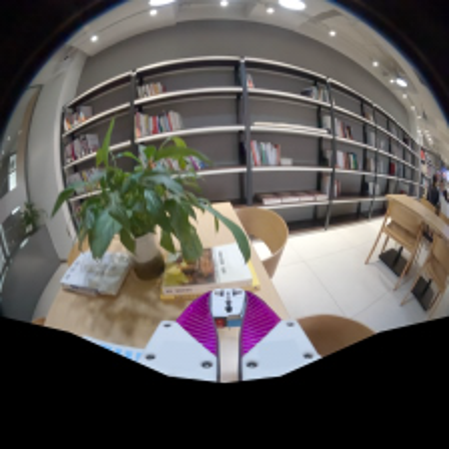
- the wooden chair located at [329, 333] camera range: 291 mm
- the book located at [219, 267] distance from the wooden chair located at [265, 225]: 522 mm
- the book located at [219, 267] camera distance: 413 mm
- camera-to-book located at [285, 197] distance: 1870 mm
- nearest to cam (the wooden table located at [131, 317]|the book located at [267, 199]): the wooden table
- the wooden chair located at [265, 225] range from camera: 876 mm
